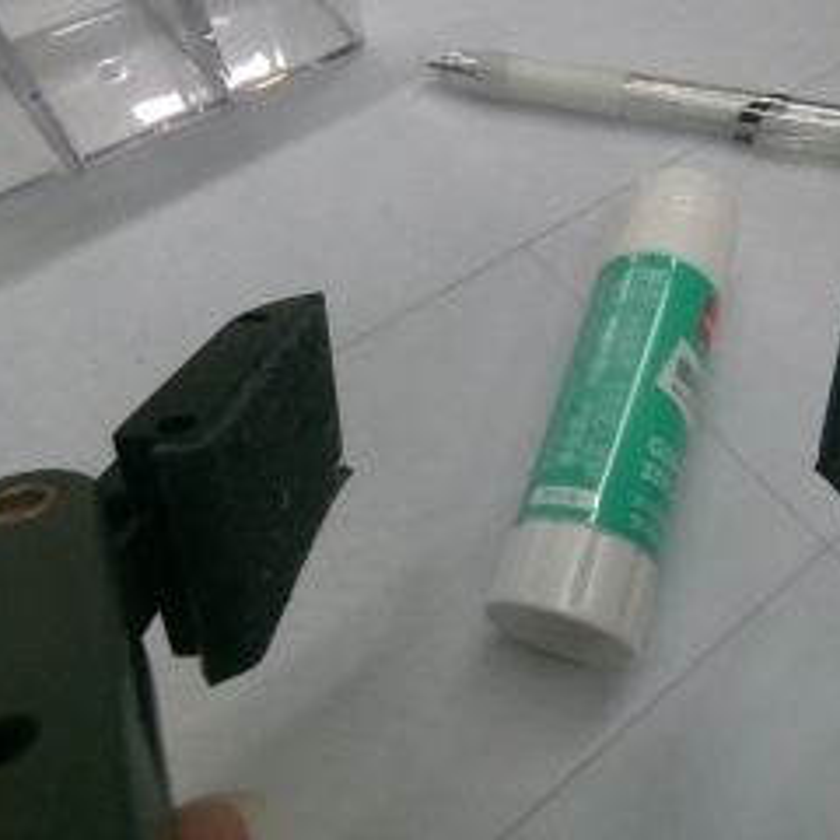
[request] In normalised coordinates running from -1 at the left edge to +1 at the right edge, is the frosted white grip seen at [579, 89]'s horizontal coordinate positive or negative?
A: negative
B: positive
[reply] B
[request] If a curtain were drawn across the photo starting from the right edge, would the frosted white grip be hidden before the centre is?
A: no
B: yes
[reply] B
